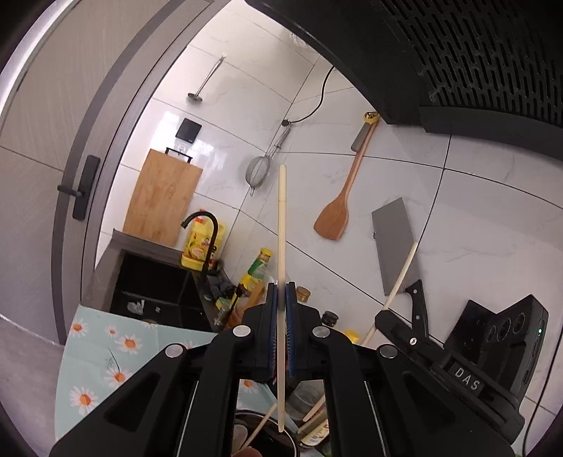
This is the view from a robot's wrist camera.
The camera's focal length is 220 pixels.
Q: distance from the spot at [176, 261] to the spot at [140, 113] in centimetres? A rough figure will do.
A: 67
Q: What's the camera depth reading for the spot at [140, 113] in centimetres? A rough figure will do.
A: 64
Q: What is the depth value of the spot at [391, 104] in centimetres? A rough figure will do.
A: 38
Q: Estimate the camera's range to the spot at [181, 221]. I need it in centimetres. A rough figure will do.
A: 87
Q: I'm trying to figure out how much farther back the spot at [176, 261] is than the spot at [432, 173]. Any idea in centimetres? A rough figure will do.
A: 52
